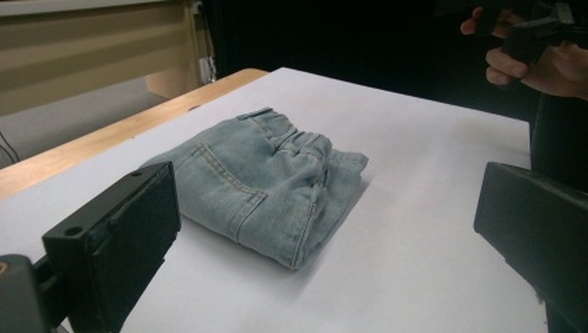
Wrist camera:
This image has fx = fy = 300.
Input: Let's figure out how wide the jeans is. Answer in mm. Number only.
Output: 176
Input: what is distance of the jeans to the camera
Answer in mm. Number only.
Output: 282
